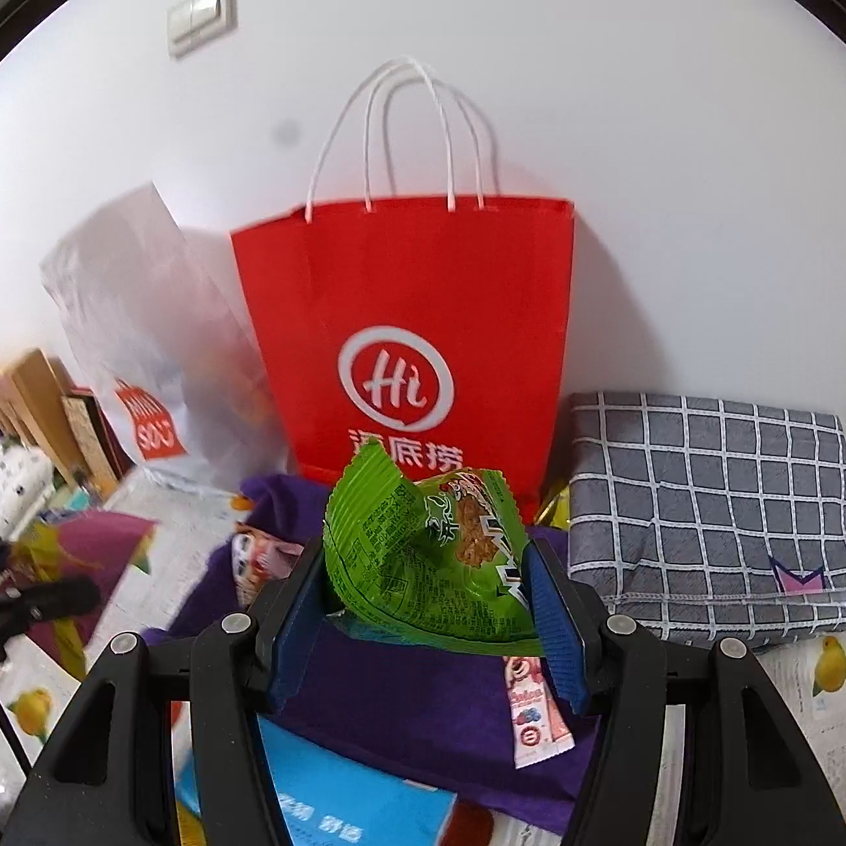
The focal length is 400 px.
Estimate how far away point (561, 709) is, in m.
0.203
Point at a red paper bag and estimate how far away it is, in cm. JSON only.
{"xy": [422, 313], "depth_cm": 23.7}
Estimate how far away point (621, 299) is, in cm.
30.3
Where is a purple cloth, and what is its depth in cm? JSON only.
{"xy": [409, 710], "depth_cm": 23.2}
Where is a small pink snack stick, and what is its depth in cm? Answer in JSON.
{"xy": [535, 716], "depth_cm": 20.0}
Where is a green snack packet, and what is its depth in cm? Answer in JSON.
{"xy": [422, 560], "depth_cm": 9.9}
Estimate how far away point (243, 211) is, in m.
0.316
